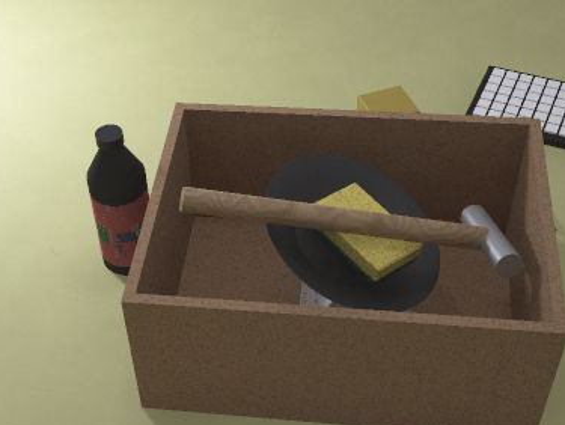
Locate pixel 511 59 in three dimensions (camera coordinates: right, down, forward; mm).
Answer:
(331, -221, 1438)

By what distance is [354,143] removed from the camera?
1.100 m

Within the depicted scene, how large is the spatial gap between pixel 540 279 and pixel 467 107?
467 millimetres

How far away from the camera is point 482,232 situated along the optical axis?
3.226ft

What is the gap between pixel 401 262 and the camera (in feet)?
3.197

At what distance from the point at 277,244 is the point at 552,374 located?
0.926ft

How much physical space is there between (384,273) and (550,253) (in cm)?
15.7

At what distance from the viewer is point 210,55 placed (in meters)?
1.458

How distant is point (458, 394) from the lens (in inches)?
36.51

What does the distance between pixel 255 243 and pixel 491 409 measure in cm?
36.2

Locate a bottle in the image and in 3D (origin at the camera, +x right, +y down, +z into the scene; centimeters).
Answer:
(116,198), at (-18.1, -1.6, 104.8)

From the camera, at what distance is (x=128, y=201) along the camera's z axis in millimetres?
1057

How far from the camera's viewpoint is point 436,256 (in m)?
1.025

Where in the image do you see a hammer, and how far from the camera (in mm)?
(362, 223), 952 mm

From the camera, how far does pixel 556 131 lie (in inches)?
50.83

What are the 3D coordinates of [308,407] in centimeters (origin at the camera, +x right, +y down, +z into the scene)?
(2.6, 19.7, 96.8)
